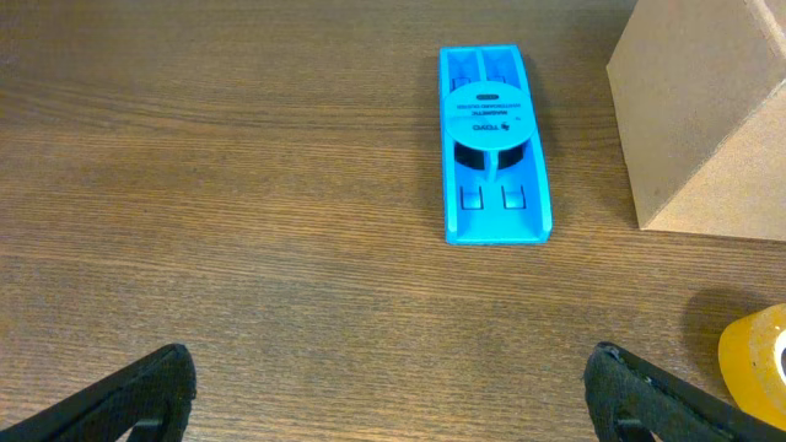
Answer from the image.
1. tcp to the box @ (x=696, y=65) along the approach axis, how far
Give it in mm.
approximately 114 mm
2. Is the box @ (x=696, y=65) to the gripper's left or to its right?
right
